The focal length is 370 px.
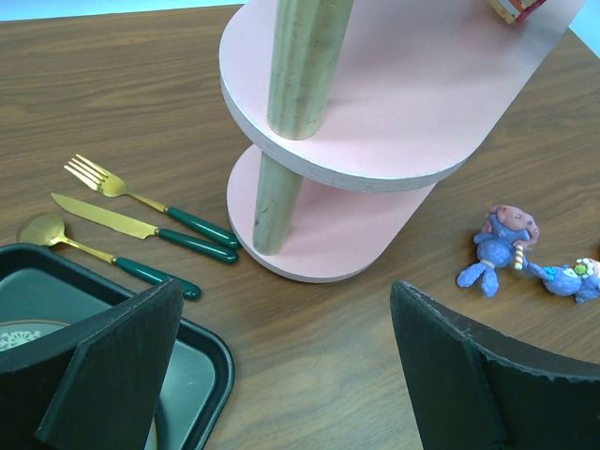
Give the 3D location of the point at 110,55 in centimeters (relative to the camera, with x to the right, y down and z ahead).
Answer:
(-24.9, -21.8, 45.8)

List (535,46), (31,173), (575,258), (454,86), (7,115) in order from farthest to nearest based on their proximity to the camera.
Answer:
(575,258)
(7,115)
(31,173)
(535,46)
(454,86)

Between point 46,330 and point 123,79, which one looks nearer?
point 46,330

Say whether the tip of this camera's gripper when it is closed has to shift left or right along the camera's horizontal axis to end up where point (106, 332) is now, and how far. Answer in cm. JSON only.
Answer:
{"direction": "left", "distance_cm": 4.1}

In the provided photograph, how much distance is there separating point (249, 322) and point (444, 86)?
25.0cm

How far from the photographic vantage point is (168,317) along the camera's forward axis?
130mm

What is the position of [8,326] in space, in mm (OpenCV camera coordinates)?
(-233, 77, 284)

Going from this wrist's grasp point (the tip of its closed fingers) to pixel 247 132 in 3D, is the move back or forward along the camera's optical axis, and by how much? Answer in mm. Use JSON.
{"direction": "forward", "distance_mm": 60}

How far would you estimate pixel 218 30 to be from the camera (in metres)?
0.51

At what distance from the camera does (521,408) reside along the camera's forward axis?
0.203ft

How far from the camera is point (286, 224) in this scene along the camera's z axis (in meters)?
0.29

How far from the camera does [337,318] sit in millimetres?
353

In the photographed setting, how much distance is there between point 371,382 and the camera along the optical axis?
33.1cm

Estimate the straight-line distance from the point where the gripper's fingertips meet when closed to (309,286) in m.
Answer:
0.22

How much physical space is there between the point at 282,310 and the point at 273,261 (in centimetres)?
5.0

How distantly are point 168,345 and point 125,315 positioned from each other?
0.112ft

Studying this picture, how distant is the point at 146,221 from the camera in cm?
36.4

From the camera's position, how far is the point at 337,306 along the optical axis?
1.175 feet

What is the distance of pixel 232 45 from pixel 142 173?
0.718 feet

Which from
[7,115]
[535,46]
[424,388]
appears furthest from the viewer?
[7,115]

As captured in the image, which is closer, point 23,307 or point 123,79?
point 23,307

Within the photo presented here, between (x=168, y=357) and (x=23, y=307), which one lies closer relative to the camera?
(x=168, y=357)

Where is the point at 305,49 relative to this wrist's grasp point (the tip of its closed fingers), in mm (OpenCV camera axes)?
(8, -98, 1)

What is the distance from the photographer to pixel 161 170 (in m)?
0.40

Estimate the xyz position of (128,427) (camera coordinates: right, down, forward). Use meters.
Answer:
(-0.049, 0.056, 0.100)

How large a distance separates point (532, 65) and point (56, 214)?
1.390 ft

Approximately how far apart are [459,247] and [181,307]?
347 millimetres
